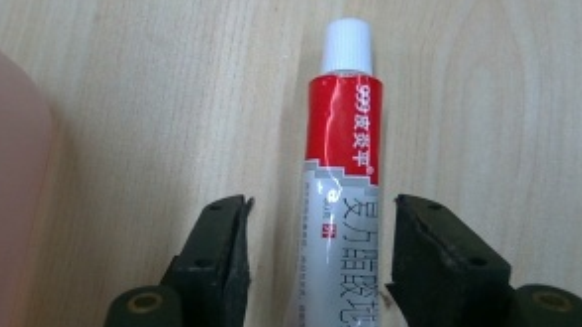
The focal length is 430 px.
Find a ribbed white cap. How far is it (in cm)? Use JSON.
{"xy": [347, 56], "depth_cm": 11.8}
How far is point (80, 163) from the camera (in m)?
0.13
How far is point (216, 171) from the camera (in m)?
0.13
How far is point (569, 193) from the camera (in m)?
0.13
